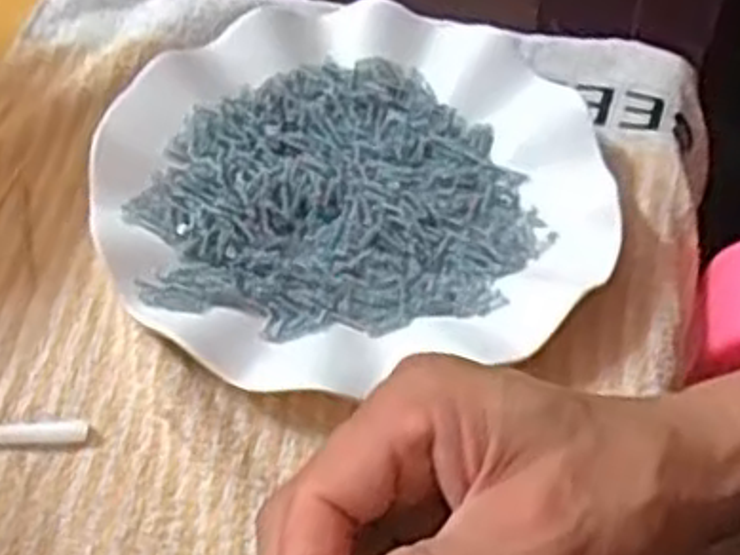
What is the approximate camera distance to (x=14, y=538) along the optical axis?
1.152ft

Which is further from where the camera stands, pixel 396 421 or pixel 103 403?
pixel 103 403

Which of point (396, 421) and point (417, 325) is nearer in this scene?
point (396, 421)

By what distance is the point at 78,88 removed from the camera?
1.529ft

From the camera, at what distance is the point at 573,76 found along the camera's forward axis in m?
0.485

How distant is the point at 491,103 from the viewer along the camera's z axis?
453 mm

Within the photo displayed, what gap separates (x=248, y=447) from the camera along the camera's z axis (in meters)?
0.374

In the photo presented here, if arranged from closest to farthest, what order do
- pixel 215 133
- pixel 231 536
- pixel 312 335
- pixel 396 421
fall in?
pixel 396 421 → pixel 231 536 → pixel 312 335 → pixel 215 133

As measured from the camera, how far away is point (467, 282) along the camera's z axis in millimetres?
404

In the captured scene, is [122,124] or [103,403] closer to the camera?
[103,403]

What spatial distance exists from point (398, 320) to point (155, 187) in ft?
0.334

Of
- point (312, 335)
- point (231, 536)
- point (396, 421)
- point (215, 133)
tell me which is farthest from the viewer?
point (215, 133)

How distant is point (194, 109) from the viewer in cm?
44.4

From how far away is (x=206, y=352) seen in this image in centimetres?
37.3

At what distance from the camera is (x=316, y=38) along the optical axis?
0.470 metres

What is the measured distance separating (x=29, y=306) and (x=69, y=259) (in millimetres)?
23

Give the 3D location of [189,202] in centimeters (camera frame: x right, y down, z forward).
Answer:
(-6.5, -2.7, 41.5)

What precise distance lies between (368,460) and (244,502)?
3.18 inches

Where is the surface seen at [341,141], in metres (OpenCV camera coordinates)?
(-0.011, -0.052, 0.444)

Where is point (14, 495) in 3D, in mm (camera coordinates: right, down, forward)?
(-112, 68, 360)

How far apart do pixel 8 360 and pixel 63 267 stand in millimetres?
42

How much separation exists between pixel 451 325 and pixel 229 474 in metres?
0.092

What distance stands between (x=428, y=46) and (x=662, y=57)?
10.7 cm
